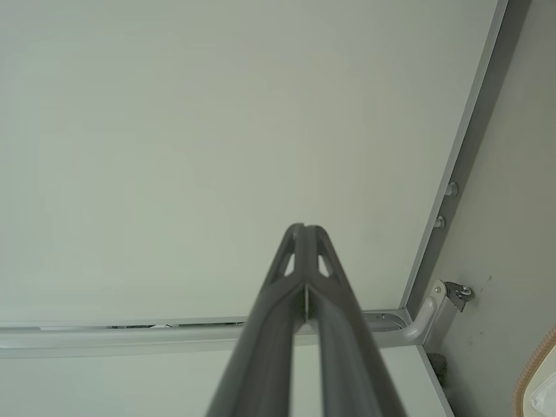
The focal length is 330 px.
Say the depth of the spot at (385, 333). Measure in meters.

It's roughly 0.840 meters from the lens.

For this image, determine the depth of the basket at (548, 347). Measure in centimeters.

Close to 37.7 centimeters.

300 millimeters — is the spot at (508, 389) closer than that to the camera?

No

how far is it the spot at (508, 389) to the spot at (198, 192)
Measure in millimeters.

Just about 752 millimeters.

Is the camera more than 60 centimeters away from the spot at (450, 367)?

Yes

